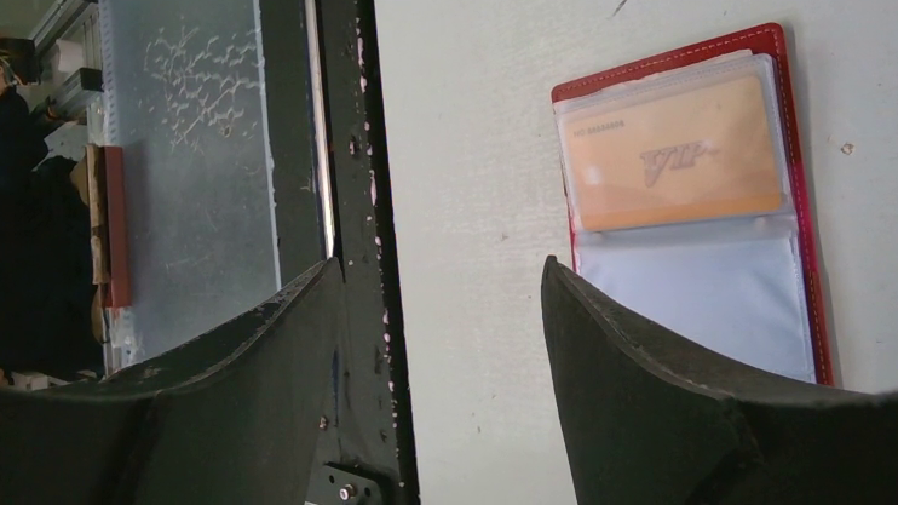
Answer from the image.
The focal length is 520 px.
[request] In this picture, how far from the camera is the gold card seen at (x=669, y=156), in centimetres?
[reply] Its depth is about 22.8 centimetres.
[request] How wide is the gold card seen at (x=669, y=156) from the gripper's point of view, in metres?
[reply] 0.055 metres, roughly.
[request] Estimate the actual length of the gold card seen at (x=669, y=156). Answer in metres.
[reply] I'd guess 0.086 metres.
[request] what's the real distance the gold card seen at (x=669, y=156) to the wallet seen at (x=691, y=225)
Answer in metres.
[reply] About 0.032 metres.
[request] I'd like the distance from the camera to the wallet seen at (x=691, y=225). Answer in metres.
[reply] I'd estimate 0.227 metres.
